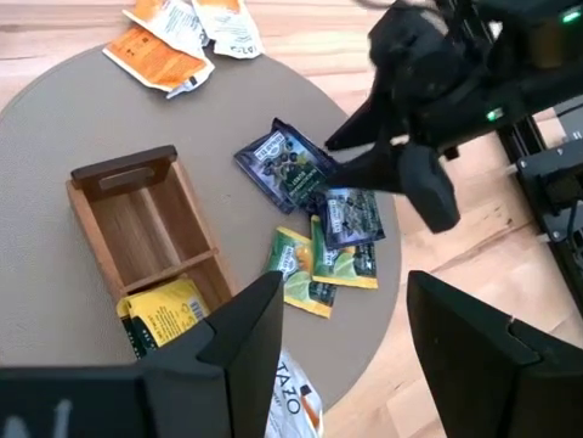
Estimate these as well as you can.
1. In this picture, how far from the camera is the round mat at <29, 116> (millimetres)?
about 315 millimetres
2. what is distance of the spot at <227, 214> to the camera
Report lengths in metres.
about 0.358 metres
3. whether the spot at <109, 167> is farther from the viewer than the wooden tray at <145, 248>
no
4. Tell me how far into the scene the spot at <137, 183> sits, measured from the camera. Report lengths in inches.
about 12.0 inches
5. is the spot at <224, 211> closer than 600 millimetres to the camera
yes
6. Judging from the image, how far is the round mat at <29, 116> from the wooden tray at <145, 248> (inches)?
about 5.4 inches
